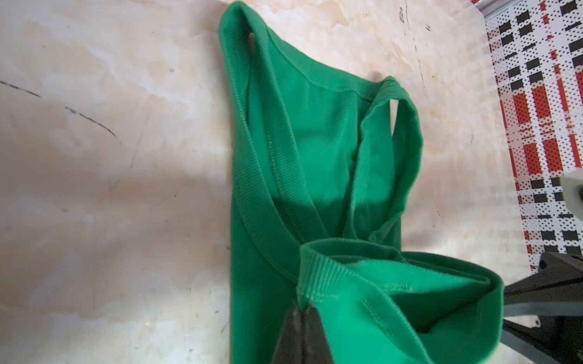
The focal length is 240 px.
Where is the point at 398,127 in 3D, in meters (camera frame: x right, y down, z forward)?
(0.118, -0.056, 0.260)

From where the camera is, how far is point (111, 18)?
14.3cm

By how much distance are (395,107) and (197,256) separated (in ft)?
0.846

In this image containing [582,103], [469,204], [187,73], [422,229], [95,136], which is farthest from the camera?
[582,103]

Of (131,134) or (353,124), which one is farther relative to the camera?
(353,124)

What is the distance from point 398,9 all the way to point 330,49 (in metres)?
0.176

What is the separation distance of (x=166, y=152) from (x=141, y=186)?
0.92 inches

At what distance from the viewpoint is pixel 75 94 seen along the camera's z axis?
0.425ft

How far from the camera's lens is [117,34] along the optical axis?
0.144 metres

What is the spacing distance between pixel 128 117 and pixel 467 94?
1.716 ft

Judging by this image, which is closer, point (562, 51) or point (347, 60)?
point (347, 60)

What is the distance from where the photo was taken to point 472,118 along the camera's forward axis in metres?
0.427

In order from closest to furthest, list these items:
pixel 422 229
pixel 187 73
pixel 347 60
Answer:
1. pixel 187 73
2. pixel 347 60
3. pixel 422 229

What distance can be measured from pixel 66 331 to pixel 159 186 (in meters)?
0.074

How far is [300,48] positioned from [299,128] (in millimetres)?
78

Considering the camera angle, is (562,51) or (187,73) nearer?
(187,73)

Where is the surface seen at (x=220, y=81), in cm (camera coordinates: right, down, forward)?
(-5.0, -6.6, 17.2)

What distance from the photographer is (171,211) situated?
144 mm

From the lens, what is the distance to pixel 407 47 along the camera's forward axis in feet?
1.080

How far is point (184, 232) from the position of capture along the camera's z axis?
0.480 feet

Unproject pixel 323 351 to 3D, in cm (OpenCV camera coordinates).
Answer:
(0.9, 4.7, 6.9)

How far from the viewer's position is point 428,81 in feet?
1.153

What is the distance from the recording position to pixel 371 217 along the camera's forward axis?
21.9 centimetres
